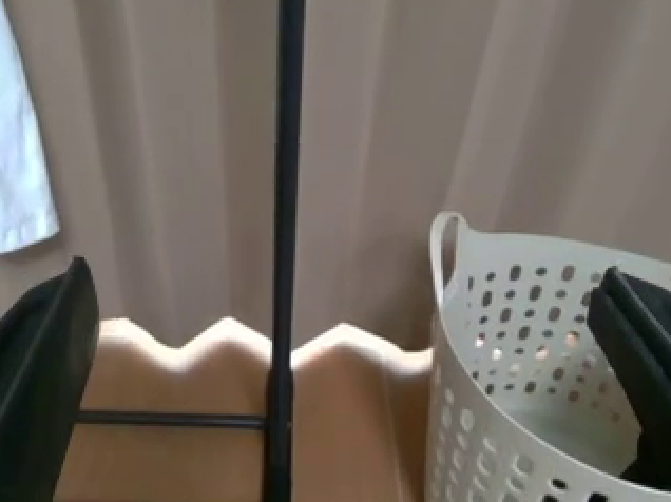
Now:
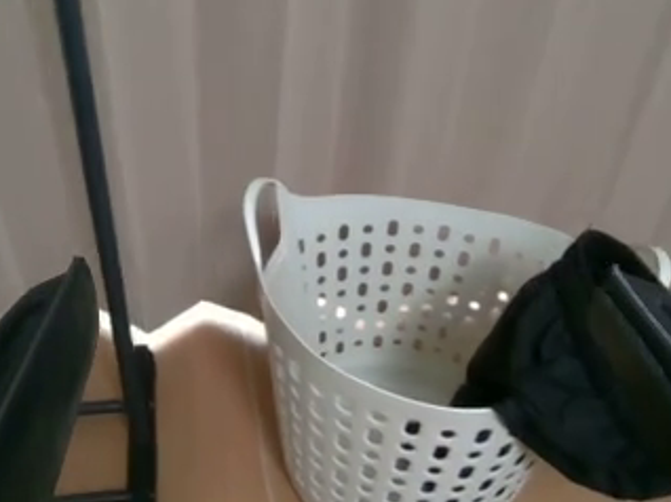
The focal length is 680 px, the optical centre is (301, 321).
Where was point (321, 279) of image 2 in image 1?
[483, 318]
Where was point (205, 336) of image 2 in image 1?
[342, 359]
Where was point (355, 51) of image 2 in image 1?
[548, 83]
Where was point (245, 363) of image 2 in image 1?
[384, 394]
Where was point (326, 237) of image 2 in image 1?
[495, 276]
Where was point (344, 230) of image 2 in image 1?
[516, 271]
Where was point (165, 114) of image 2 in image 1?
[339, 135]
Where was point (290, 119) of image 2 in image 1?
[466, 148]
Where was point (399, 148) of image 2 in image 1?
[578, 186]
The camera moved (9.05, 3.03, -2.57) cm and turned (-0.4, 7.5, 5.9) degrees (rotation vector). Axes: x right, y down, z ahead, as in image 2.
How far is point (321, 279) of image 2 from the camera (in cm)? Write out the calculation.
Same point in image 1: (483, 318)
Lens distortion: small
With the camera's turn undone = (483, 318) rotated by (0.4, -7.5, -5.9) degrees = (389, 300)
Parallax in x = 389 - 321 = 68 px
Pixels from centre = 389 - 301 = 88 px
Depth = (focal length × move right - pixels from centre × move ahead) / parallax = (680 × 9.05 - 88 × (-2.57)) / 68 = (6154 - (-226.16)) / 68 = 6380.16 / 68 = 93.8 cm
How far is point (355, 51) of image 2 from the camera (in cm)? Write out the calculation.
Same point in image 1: (548, 83)
Lens distortion: small
With the camera's turn undone = (548, 83) rotated by (0.4, -7.5, -5.9) degrees = (427, 67)
Parallax in x = 427 - 355 = 72 px
Pixels from centre = 427 - 301 = 126 px
Depth = (focal length × move right - pixels from centre × move ahead) / parallax = (680 × 9.05 - 126 × (-2.57)) / 72 = (6154 - (-323.82)) / 72 = 6477.82 / 72 = 90.0 cm
